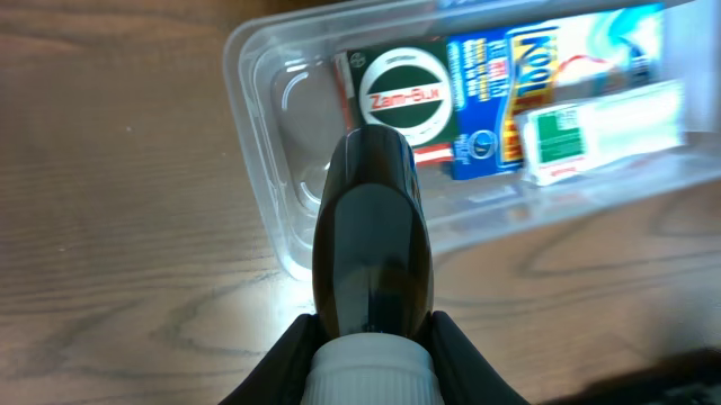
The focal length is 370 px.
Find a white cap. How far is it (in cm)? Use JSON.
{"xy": [372, 367], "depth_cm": 6.9}
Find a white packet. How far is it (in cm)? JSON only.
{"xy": [581, 134], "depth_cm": 24.8}
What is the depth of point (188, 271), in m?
0.28
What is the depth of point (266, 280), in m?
0.29
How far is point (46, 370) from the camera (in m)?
0.28
